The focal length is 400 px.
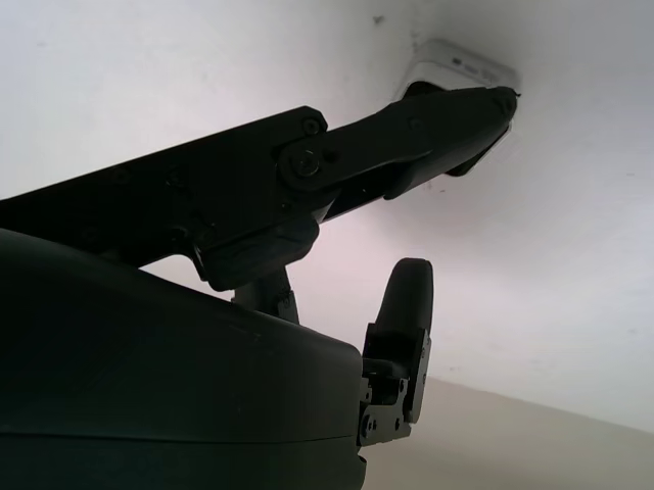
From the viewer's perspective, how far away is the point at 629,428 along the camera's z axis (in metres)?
0.52

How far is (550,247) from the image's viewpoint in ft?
0.78

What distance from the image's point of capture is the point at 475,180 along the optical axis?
8.31 inches

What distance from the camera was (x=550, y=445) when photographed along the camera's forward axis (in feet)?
2.00

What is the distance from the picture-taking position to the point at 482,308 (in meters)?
0.34

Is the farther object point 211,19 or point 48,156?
point 48,156

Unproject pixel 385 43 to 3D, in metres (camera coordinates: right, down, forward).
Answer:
(0.020, -0.081, 0.159)

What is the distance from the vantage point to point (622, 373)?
36.4 cm

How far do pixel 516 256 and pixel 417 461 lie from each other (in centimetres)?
65.0

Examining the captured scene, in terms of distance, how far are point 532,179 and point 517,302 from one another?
0.469 ft

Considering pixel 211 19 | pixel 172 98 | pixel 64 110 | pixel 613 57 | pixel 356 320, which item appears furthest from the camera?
pixel 356 320

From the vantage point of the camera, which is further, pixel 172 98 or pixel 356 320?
pixel 356 320

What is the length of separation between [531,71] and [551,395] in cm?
46.1

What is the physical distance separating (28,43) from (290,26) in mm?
166

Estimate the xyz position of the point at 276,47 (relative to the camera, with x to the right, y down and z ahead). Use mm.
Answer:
(-26, -88, 176)

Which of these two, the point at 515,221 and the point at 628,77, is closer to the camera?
the point at 628,77

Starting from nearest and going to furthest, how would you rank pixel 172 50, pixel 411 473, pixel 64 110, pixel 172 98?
pixel 172 50
pixel 172 98
pixel 64 110
pixel 411 473

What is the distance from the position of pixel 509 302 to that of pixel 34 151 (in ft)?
1.38

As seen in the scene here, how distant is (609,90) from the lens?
145 millimetres

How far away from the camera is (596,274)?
0.804 feet

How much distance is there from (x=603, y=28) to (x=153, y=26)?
0.598 ft

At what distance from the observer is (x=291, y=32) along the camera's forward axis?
6.58 inches

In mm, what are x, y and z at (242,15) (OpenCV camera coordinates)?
(-39, -96, 166)
